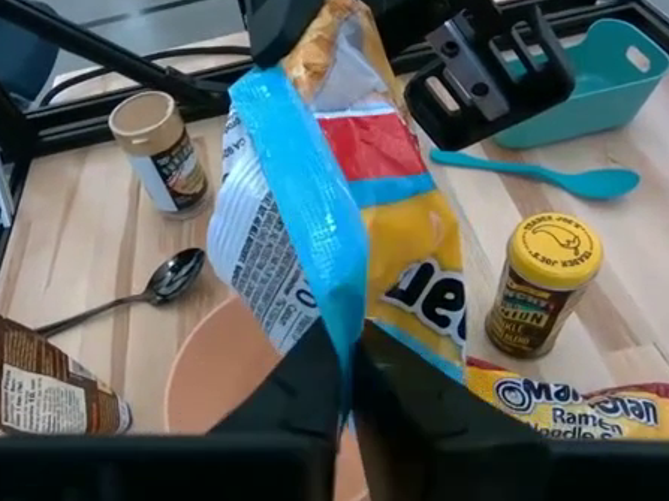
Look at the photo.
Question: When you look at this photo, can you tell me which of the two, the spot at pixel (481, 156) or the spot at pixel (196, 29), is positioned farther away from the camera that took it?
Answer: The spot at pixel (196, 29)

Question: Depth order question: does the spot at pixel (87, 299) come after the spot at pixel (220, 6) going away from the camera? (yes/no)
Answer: No

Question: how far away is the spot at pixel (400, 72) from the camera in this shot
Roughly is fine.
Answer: ~0.58 m

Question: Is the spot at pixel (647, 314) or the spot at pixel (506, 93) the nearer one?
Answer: The spot at pixel (506, 93)

